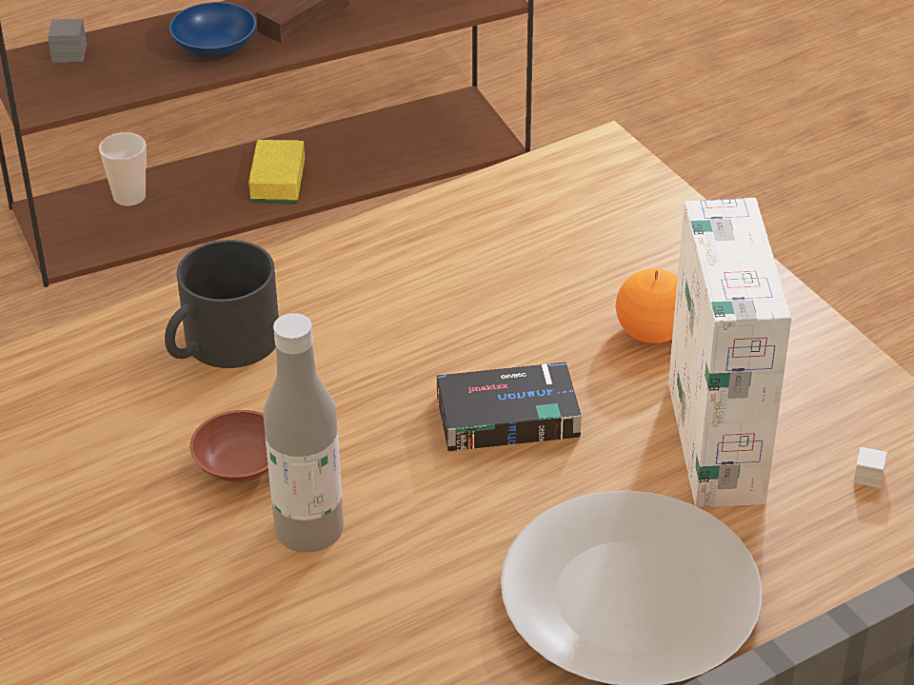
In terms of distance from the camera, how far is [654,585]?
1659mm

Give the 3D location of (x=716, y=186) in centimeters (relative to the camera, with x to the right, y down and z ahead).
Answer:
(40.4, -24.2, 308.5)

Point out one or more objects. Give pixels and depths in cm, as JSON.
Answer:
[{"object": "block", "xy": [870, 467], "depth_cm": 173.5}, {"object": "plate", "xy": [631, 588], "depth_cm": 165.7}]

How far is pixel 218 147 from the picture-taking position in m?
3.172

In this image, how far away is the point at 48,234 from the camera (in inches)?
117.68

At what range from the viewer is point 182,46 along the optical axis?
283.4 cm

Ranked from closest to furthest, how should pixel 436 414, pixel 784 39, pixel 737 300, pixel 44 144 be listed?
pixel 737 300, pixel 436 414, pixel 44 144, pixel 784 39

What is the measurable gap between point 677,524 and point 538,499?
4.97 inches

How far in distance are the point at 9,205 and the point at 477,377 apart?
1.440m

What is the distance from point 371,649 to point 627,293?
45.1cm

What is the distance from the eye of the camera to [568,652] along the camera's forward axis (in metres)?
1.594

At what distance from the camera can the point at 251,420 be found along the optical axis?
179.3cm

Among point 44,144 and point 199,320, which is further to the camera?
point 44,144

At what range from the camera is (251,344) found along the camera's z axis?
6.110 feet

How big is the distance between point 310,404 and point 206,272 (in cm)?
34.7

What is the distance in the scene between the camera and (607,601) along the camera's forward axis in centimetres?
164.6

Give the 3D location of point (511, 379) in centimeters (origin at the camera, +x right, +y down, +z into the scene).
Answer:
(5.0, 3.4, 181.8)

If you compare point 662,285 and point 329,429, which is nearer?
point 329,429
